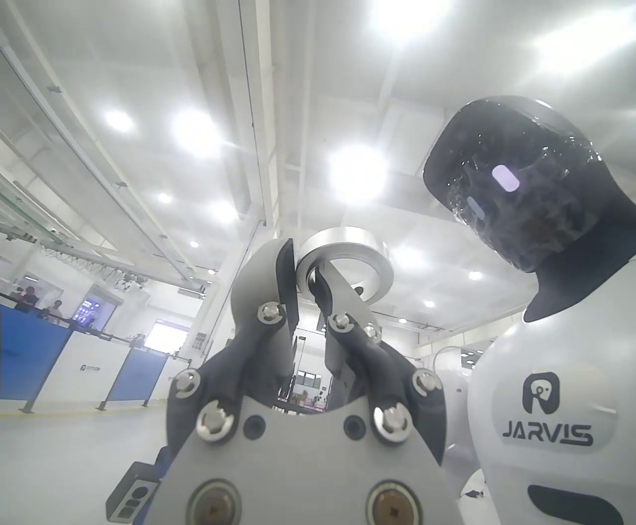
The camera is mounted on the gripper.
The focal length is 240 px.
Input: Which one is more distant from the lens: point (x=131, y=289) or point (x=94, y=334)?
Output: point (x=131, y=289)
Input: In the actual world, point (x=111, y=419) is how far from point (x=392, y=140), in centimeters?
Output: 646 cm
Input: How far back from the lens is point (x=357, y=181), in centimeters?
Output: 535 cm
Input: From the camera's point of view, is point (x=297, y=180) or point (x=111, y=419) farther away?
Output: point (x=297, y=180)
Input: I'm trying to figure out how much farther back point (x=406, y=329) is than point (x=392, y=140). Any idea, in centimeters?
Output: 429 cm
